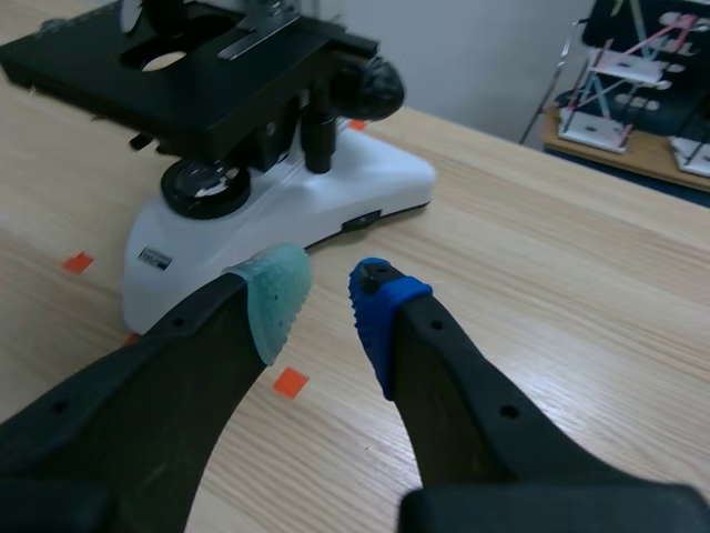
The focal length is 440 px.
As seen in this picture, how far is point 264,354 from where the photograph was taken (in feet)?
0.393

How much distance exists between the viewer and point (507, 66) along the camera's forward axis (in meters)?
1.312

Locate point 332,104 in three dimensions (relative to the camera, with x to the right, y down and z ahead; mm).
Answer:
(-22, -118, 321)

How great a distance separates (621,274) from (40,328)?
0.497 metres

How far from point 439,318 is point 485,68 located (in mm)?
1405

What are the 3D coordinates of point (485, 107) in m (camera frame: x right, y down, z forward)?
(0.402, -0.512, 1.412)

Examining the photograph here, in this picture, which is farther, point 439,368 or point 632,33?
point 632,33

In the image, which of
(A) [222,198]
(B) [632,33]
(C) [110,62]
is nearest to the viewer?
(C) [110,62]

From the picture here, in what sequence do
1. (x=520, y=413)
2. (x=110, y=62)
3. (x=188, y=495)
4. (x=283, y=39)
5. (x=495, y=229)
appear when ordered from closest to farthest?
(x=520, y=413) → (x=188, y=495) → (x=110, y=62) → (x=283, y=39) → (x=495, y=229)

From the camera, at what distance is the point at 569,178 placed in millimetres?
494

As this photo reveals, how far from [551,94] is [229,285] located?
4.943ft

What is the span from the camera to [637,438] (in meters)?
0.308

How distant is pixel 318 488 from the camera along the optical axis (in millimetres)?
271

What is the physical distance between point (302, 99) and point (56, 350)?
25.5 centimetres

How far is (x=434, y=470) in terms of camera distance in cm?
8.4

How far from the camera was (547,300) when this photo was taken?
381 mm

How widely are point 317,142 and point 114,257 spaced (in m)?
0.203

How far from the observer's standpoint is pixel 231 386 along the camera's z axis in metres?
0.104

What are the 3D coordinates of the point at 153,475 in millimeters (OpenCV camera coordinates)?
(-37, 38, 76)

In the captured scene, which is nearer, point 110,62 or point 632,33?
point 110,62

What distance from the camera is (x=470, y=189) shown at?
1.538 feet

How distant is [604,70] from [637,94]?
24.1cm

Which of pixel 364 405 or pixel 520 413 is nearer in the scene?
pixel 520 413
